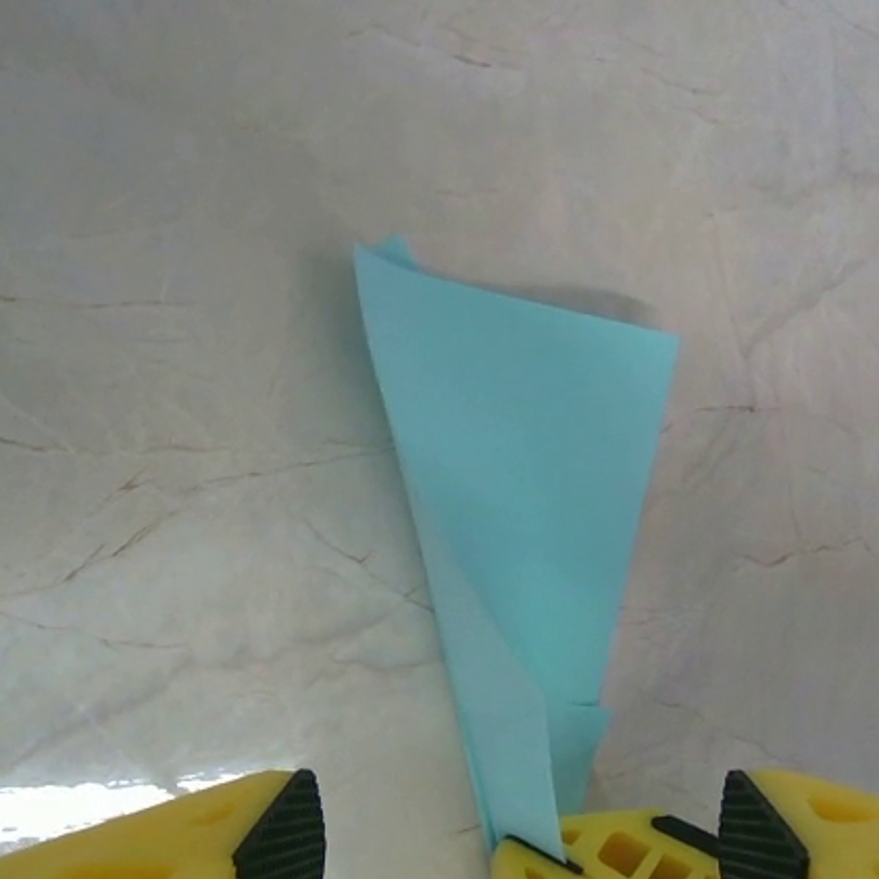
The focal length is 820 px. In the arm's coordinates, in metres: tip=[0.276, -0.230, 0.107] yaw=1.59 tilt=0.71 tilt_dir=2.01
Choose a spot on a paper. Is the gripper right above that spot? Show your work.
Paper: pixel (521, 405)
Spot straight below the gripper: (236, 616)
Error right in the image ≈ 0.070 m
Error up in the image ≈ 0.039 m
Image right, in the arm's axes = (cos(yaw), sin(yaw)) = (cos(1.59), sin(1.59)) = (-0.019, 1.000)
Image up, in the arm's axes = (-sin(yaw), cos(yaw)) = (-1.000, -0.019)
Move = error right · image right + error up · image up = 0.070 · (-0.019, 1.000) + 0.039 · (-1.000, -0.019) = (-0.040, 0.069) m
New position = tip + move = (0.276, -0.230) + (-0.040, 0.069) = (0.236, -0.161) m
Length of the move = √((-0.040)² + 0.069²) = 0.080 m
Lined up (within 0.02 m)? 0.080 ≥ 0.02, so no
